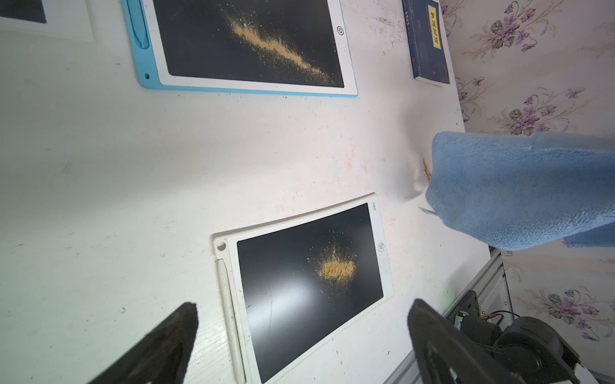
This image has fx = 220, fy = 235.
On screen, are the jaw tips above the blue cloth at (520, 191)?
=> no
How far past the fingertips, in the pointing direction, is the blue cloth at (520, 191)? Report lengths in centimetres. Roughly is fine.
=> approximately 17 cm
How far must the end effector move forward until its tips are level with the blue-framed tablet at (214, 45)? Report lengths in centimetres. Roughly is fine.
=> approximately 21 cm
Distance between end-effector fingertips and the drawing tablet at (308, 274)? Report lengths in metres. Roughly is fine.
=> approximately 0.18 m
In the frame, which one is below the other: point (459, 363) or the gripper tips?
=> point (459, 363)
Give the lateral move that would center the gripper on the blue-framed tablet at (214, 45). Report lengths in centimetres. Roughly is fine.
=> 9 cm left
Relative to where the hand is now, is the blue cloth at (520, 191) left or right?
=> right
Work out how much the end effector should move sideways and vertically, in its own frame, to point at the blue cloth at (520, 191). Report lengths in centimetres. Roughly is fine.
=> 26 cm right, 3 cm down
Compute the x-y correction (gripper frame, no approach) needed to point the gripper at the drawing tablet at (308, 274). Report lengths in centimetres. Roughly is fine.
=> 1 cm right, 12 cm down
